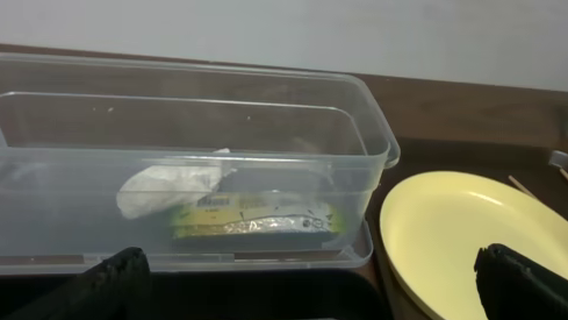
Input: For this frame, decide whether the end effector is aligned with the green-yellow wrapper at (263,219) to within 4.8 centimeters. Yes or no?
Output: no
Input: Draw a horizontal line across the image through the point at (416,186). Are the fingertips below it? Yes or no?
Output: Yes.
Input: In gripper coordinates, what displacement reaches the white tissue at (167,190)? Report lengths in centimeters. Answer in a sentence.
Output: Move 9.4 centimeters to the left, 7.0 centimeters down and 13.4 centimeters forward.
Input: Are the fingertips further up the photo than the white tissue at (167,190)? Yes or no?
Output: No.
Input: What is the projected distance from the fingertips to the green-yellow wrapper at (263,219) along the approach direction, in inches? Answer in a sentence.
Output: The forward distance from the fingertips along the gripper's pointing direction to the green-yellow wrapper at (263,219) is 5.9 inches.
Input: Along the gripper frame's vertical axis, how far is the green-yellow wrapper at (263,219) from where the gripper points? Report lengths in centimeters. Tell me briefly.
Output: Go 10.6 centimeters down.
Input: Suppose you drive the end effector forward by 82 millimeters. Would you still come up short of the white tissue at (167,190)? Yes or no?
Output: yes
